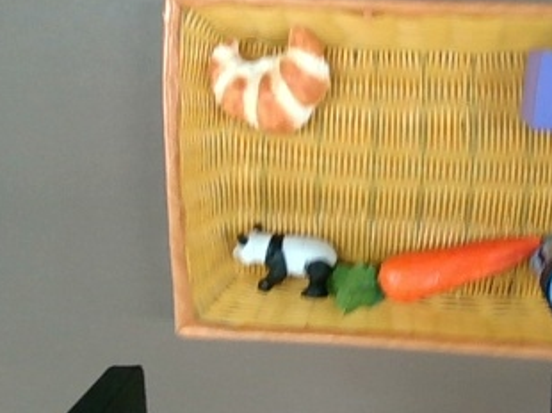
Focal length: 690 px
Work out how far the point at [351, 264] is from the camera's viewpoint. I'd estimate 62.7 cm.
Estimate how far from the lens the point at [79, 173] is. It's about 66.9 cm away.
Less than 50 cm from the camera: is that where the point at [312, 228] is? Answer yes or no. no
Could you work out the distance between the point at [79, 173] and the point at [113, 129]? Straight line: 5.3 cm.
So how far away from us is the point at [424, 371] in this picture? Roughly 63.7 cm.
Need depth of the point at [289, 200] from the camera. That's 62.9 cm.
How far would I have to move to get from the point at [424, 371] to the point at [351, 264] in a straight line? I get 12.2 cm.
